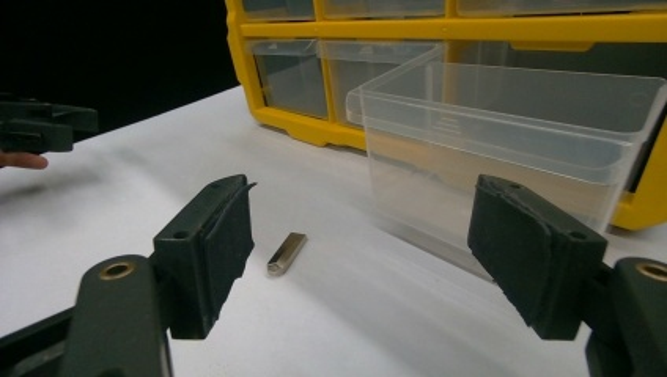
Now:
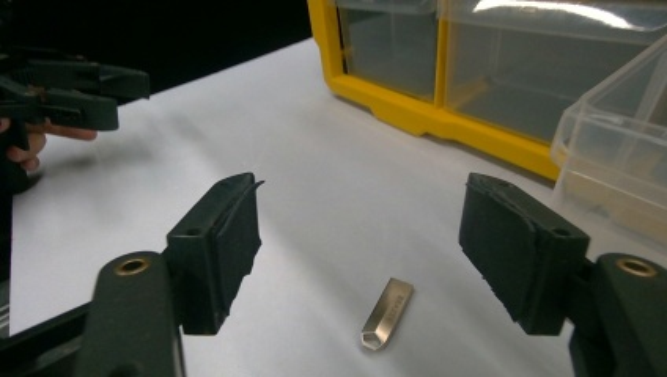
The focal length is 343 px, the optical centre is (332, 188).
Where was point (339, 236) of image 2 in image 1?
[256, 215]
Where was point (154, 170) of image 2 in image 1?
[103, 189]
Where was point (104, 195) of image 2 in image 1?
[56, 211]
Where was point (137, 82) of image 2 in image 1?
[87, 117]
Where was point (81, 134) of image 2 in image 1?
[33, 163]
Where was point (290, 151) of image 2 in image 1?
[221, 165]
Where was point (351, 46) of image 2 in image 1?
[269, 85]
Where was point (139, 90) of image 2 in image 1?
[89, 123]
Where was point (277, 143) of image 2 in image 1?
[211, 161]
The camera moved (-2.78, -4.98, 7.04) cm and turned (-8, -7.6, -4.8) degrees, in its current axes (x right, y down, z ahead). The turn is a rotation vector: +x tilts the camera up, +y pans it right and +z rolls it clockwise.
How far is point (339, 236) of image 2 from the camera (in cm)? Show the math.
In image 1: (256, 215)
Lens distortion: small
With the camera's turn undone = (256, 215) rotated by (8, 7.6, 4.8) degrees = (303, 163)
Parallax in y = 163 - 236 = -73 px
Pixels from centre = 163 - 188 = -25 px
Depth = (focal length * move down - pixels from centre * move ahead) / parallax = (343 * (-4.98) - (-25) * 7.04) / (-73) = (-1708.14 - (-176)) / (-73) = -1532.14 / (-73) = 21.0 cm
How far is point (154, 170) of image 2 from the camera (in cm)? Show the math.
In image 1: (103, 189)
Lens distortion: small
With the camera's turn undone = (103, 189) rotated by (8, 7.6, 4.8) degrees = (164, 126)
Parallax in y = 126 - 170 = -44 px
Pixels from centre = 126 - 188 = -62 px
Depth = (focal length * move down - pixels from centre * move ahead) / parallax = (343 * (-4.98) - (-62) * 7.04) / (-44) = (-1708.14 - (-436.48)) / (-44) = -1271.66 / (-44) = 28.9 cm
